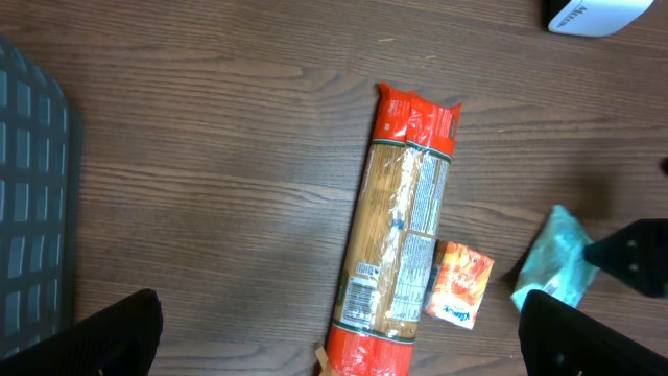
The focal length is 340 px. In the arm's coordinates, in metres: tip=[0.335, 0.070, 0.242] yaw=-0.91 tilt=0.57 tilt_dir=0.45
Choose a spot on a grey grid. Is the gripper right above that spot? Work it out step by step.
Grey grid: pixel (33, 104)
Spot straight below the gripper: (300, 247)
Gap right in the picture ≈ -0.204 m
Gap up in the picture ≈ 0.111 m
Picture right, in the arm's axes = (cos(yaw), sin(yaw)) = (cos(-0.91), sin(-0.91)) = (0.614, -0.790)
Picture up, in the arm's axes = (-sin(yaw), cos(yaw)) = (0.790, 0.614)
Move = gap right * picture right + gap up * picture up = -0.204 * (0.614, -0.790) + 0.111 * (0.790, 0.614) = (-0.038, 0.229) m
New position = tip + move = (0.335, 0.070) + (-0.038, 0.229) = (0.297, 0.299) m
Length of the move = sqrt((-0.038)^2 + 0.229^2) = 0.232 m
Lined up (within 0.02 m)? 0.232 >= 0.02, so no
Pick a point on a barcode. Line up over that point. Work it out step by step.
Barcode: pixel (358, 304)
Spot straight below the gripper: (300, 247)
Gap right in the picture ≈ 0.053 m
Gap up in the picture ≈ -0.050 m
Picture right, in the arm's axes = (cos(yaw), sin(yaw)) = (cos(-0.91), sin(-0.91)) = (0.614, -0.790)
Picture up, in the arm's axes = (-sin(yaw), cos(yaw)) = (0.790, 0.614)
Move = gap right * picture right + gap up * picture up = 0.053 * (0.614, -0.790) + (-0.050) * (0.790, 0.614) = (-0.007, -0.073) m
New position = tip + move = (0.335, 0.070) + (-0.007, -0.073) = (0.328, -0.003) m
Length of the move = sqrt((-0.007)^2 + (-0.073)^2) = 0.073 m
Lined up before the move (within 0.02 m)? 0.073 >= 0.02, so no
